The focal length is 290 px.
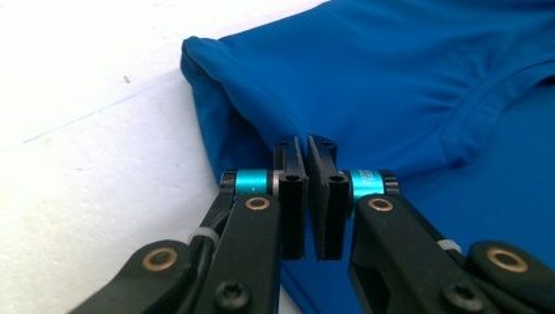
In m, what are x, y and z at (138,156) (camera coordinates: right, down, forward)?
(-0.066, 0.000, 0.134)

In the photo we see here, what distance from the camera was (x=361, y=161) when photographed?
14.0 centimetres

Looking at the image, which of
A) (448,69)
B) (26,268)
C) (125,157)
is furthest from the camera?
(448,69)

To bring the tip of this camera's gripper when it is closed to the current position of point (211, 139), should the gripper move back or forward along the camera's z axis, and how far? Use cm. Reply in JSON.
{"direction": "forward", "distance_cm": 1.9}

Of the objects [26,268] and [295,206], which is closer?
[295,206]

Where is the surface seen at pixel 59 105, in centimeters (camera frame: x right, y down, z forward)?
(-10.9, -2.6, 14.1)

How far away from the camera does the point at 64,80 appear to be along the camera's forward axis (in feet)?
0.486

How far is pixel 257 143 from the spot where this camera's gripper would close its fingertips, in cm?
3.1

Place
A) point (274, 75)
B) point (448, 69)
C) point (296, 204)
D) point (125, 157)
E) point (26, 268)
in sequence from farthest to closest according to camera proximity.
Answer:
point (448, 69), point (274, 75), point (125, 157), point (26, 268), point (296, 204)

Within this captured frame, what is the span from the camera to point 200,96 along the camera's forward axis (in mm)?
145

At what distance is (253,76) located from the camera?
0.137 metres

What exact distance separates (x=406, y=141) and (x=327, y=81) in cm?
5.5

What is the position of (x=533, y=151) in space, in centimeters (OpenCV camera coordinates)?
(15.1, -0.4, 16.7)

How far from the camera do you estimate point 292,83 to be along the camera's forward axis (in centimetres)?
15.5

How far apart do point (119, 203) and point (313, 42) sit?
0.136m

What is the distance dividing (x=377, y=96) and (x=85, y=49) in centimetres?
16.8

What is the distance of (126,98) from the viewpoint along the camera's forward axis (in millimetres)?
148

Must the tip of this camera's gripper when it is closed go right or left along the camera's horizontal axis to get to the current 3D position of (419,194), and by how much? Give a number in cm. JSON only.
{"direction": "right", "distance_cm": 5.9}

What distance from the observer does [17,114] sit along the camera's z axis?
13.6 centimetres

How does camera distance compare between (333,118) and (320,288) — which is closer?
(320,288)

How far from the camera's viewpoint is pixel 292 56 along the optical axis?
166 millimetres

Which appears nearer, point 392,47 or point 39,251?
point 39,251

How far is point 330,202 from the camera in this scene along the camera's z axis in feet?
0.271

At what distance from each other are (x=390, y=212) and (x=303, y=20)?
143mm

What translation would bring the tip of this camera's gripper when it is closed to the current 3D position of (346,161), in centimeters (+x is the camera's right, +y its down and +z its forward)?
(2.3, 0.0, 2.7)

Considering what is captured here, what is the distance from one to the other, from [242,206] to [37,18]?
0.611 feet

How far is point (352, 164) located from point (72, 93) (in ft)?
0.482
